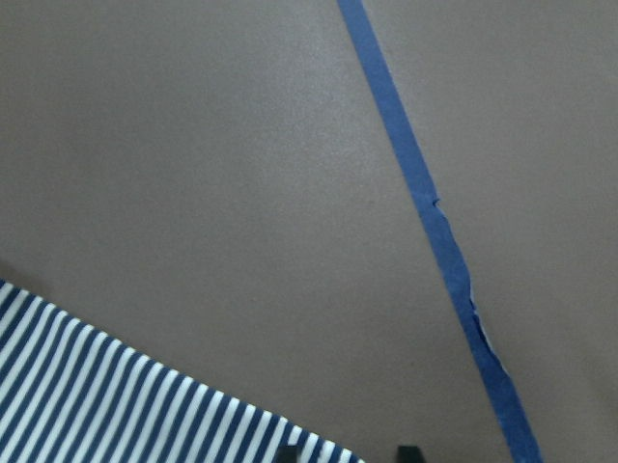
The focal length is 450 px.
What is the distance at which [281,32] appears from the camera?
0.197 m

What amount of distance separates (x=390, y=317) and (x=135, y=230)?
10.6cm

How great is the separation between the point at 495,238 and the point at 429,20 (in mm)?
100

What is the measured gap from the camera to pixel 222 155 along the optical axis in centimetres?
18.5

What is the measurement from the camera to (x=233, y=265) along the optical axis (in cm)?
17.5

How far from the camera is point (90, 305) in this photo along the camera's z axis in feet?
0.571

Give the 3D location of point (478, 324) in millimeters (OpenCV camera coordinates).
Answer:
(62, 35, 165)

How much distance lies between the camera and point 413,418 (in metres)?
0.159

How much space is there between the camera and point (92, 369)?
0.167 metres

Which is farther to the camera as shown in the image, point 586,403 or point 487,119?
point 487,119

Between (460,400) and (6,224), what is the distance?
7.52 inches

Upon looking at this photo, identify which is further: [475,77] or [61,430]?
[475,77]

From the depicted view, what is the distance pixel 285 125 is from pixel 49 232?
10.6 cm

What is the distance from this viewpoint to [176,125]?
18.9 cm

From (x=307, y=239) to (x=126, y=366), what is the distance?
83mm

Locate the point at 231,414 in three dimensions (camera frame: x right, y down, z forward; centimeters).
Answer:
(-2.9, 6.7, 16.2)

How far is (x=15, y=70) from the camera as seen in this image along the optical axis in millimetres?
199

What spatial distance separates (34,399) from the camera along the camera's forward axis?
166 mm

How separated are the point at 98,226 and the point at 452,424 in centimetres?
15.5

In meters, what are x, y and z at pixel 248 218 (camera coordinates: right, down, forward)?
(-0.025, -0.005, 0.179)

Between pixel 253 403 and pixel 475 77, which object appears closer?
pixel 253 403
